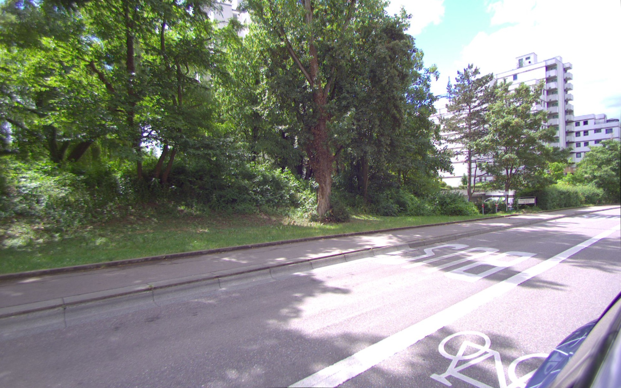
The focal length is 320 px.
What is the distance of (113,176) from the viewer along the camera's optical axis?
41.1 feet

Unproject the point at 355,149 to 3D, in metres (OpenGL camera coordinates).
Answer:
(2.11, 1.66, -13.61)

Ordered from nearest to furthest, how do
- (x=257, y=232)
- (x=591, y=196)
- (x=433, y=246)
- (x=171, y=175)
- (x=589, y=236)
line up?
(x=433, y=246) < (x=257, y=232) < (x=589, y=236) < (x=171, y=175) < (x=591, y=196)

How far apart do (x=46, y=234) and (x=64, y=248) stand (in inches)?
80.1

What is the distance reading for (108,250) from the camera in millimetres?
6978

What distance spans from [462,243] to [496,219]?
8531mm

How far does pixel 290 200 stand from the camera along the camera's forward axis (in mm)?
14795

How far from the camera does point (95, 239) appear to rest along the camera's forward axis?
28.5 feet

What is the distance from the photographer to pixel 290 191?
15128 mm

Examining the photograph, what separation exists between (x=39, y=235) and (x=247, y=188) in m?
7.61

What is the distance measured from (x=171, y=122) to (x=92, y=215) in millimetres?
3903

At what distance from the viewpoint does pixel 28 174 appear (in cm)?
1092

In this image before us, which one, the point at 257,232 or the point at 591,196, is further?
the point at 591,196

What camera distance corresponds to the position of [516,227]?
1368 cm

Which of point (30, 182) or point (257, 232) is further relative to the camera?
point (30, 182)

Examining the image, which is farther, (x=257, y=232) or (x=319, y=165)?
(x=319, y=165)

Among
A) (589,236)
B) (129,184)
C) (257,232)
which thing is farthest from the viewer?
(129,184)

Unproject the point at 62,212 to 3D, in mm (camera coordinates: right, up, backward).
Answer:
(-7534, -662, -9926)

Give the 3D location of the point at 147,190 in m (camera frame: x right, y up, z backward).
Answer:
(-6.24, -0.03, -12.64)

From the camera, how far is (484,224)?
1353 cm

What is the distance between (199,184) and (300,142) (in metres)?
5.01

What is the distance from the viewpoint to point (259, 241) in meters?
8.19

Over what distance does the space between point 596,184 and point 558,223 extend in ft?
105
